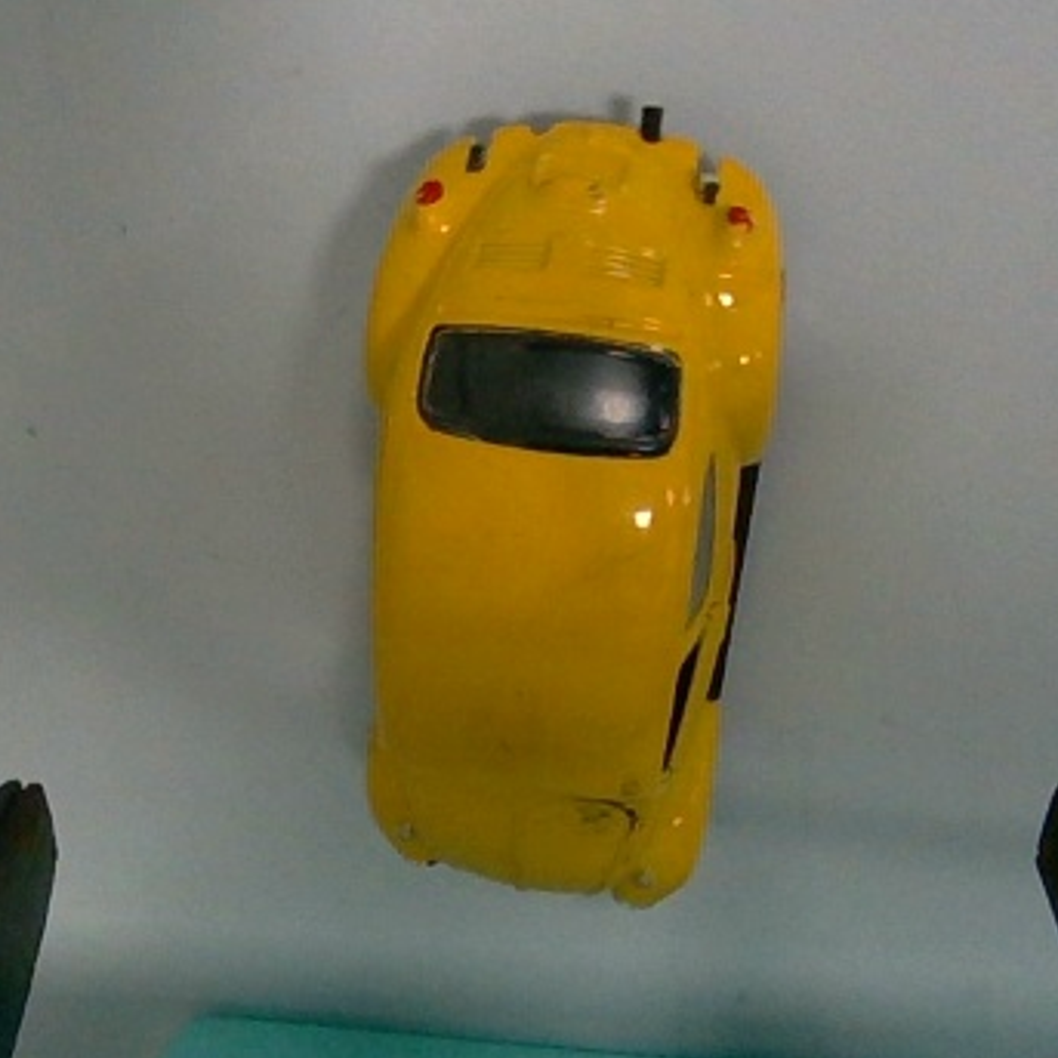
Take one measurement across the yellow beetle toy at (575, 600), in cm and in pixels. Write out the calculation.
True size ≈ 9.1 cm
Endpoints: (575, 121), (575, 892)
Size in the image = 892 − 121 = 771 px
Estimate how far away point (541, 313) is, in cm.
11.9
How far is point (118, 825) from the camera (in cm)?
21.8
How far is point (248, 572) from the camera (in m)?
0.183
